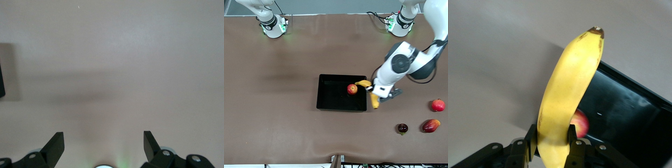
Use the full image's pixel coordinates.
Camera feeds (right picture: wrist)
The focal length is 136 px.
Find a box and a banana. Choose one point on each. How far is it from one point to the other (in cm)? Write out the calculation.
Box: at (630, 115), depth ~ 39.0 cm
Banana: at (570, 91), depth ~ 12.9 cm
Gap in the image plane ~ 20.8 cm
Depth gap = 39.0 - 12.9 = 26.1 cm
Straight-line distance = sqrt(gap in the image plane**2 + depth gap**2) = sqrt(20.8**2 + 26.1**2) = 33.4 cm
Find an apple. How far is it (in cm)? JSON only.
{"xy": [581, 124], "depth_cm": 31.9}
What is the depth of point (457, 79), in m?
0.347
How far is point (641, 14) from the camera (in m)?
0.325
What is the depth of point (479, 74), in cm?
34.6
